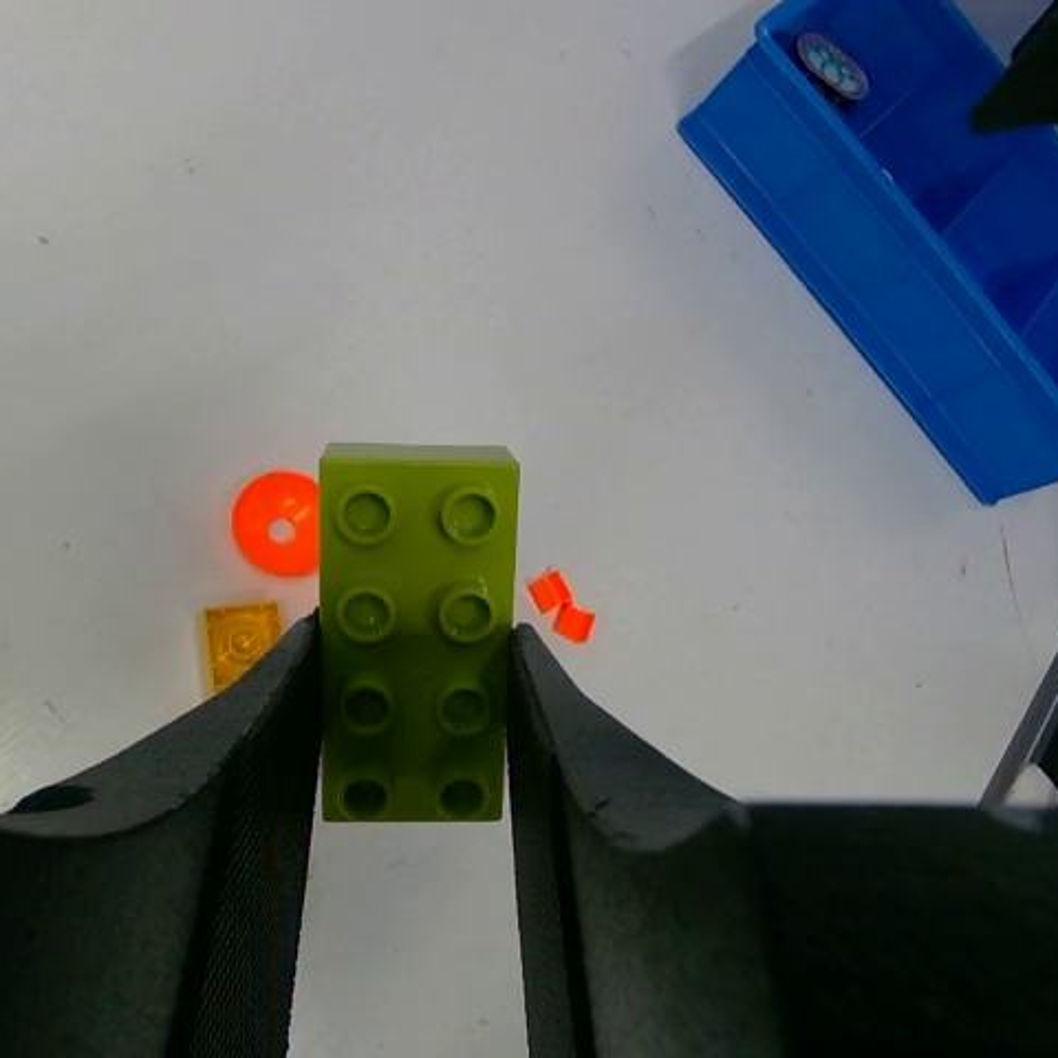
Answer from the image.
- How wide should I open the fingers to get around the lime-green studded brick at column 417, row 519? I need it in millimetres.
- 29 mm.
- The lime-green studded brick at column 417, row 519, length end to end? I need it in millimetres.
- 62 mm.
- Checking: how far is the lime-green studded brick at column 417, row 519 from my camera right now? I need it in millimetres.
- 135 mm.
